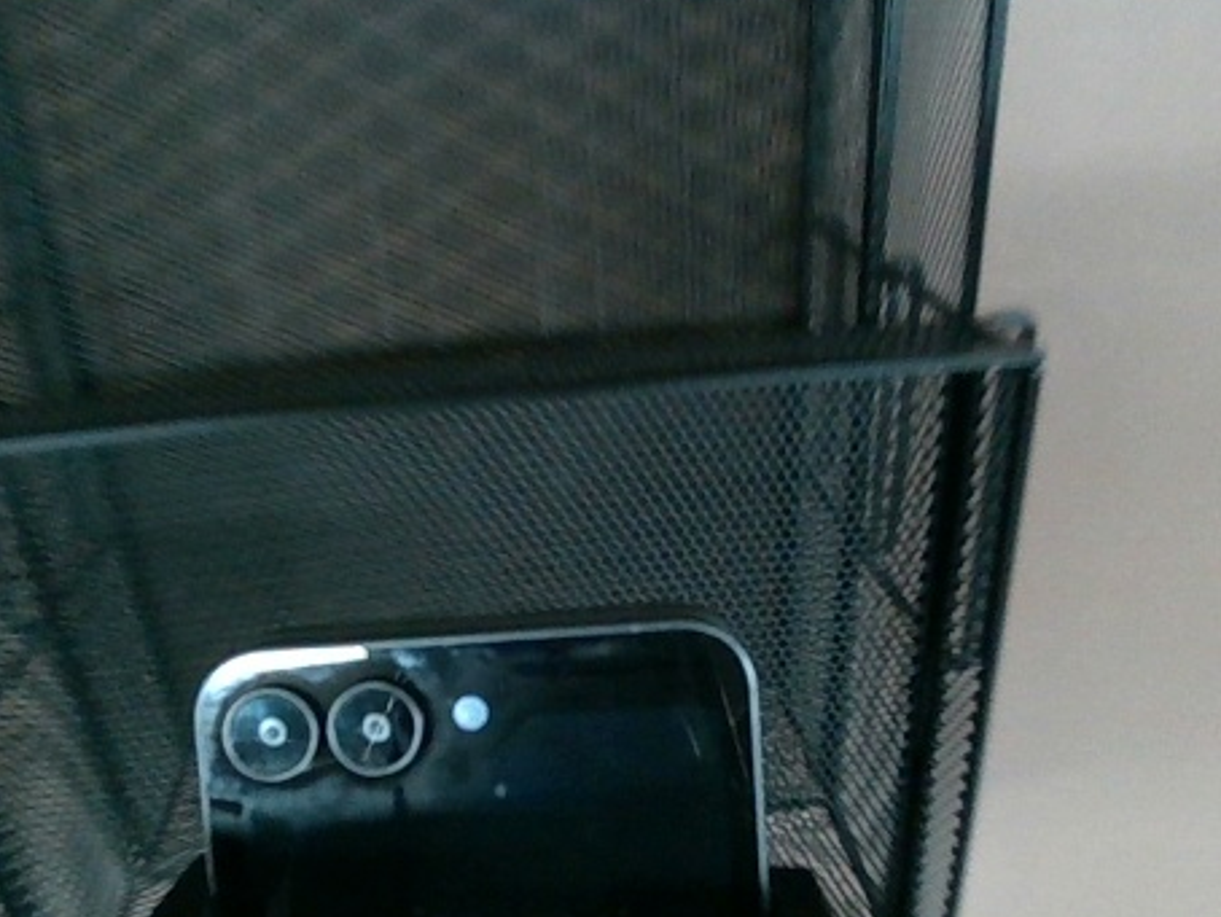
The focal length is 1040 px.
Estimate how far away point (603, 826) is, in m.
0.140
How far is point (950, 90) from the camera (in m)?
0.223
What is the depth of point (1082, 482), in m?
0.395
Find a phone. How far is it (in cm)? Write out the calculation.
Location: (488, 853)
Endpoints: (217, 912), (766, 888)
Apparent span = √((766 − 217)² + (912 − 888)²) = 550 px
Actual span ≈ 7.4 cm
Distance from the camera = focal length × actual span / apparent span = 1040 × 7.4 / 550 = 14.0 cm
